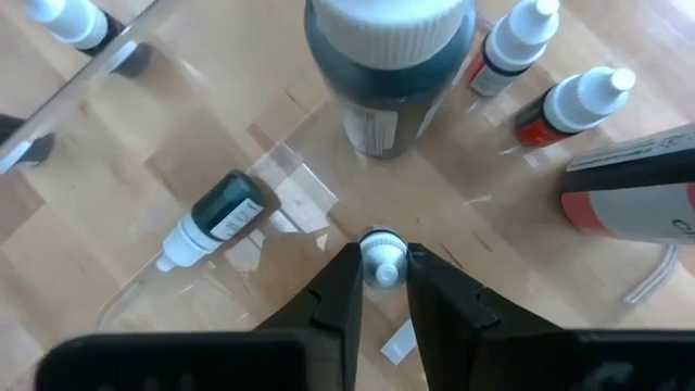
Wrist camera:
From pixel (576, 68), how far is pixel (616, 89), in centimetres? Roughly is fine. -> Roughly 6 centimetres.
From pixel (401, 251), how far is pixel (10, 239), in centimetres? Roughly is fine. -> Roughly 18 centimetres.
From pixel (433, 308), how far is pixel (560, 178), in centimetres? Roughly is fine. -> Roughly 10 centimetres.
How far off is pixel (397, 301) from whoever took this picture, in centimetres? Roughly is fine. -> Close to 15 centimetres.
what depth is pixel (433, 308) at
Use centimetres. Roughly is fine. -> Depth: 8 centimetres.
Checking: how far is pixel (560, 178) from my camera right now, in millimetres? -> The depth is 147 millimetres.
